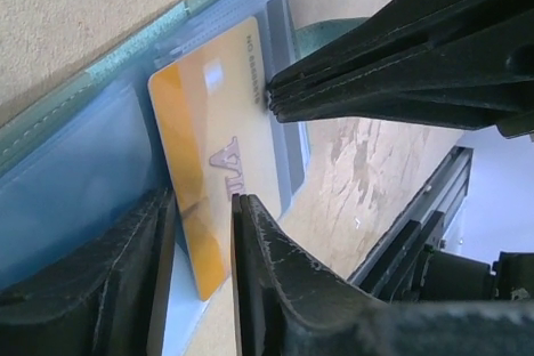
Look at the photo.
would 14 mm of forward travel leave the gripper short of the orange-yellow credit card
Yes.
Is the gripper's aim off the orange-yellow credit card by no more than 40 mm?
Yes.
